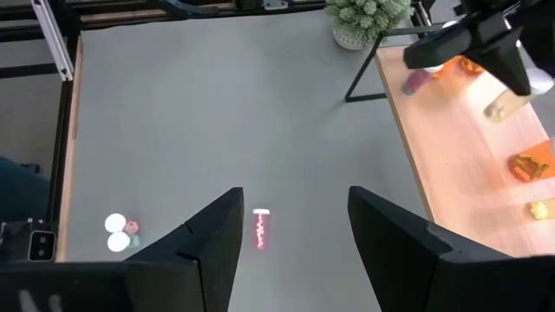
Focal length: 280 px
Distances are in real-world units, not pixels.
Query: distance between the spot at pixel (221, 190) and the spot at pixel (433, 179)? Roughly is fine.
Result: approximately 317 mm
Query: distance between the spot at pixel (488, 207) and the spot at pixel (543, 160)? Roughly is fine.
Result: approximately 77 mm
Query: distance between the spot at pixel (327, 31) and the spot at pixel (337, 193)? Roughly is fine.
Result: approximately 357 mm
